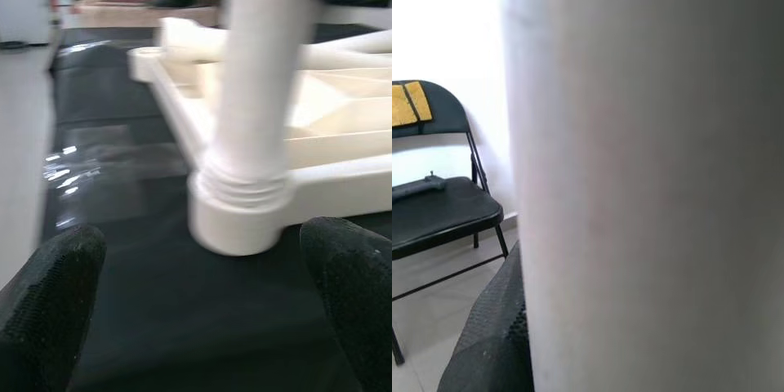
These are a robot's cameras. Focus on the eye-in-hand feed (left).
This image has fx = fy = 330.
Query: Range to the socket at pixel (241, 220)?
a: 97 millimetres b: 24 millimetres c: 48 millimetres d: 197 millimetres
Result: d
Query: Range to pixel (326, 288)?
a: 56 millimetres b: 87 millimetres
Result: b
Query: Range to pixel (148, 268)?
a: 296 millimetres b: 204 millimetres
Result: b
